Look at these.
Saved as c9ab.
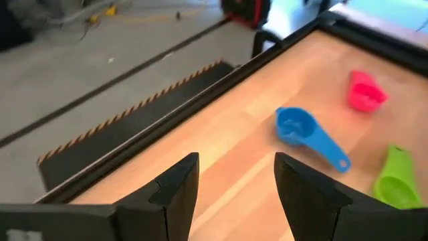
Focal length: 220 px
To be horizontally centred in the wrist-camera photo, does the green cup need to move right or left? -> Left.
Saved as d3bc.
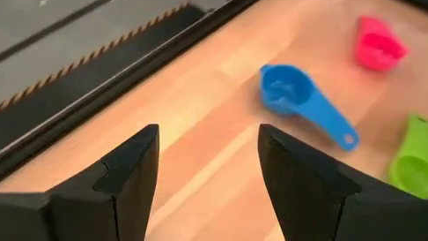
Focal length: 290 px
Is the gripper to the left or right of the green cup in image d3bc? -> Left.
